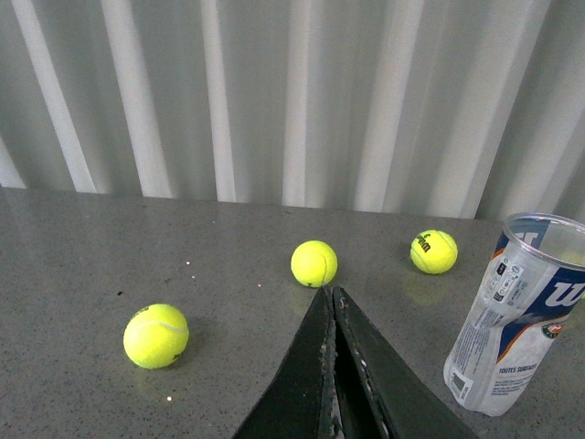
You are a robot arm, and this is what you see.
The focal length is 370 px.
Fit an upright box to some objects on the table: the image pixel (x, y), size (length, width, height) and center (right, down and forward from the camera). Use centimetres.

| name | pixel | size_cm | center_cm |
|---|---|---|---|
| yellow tennis ball | [157, 335] | [5.9, 4.7, 6.5] | [-14.3, 13.5, 39.0] |

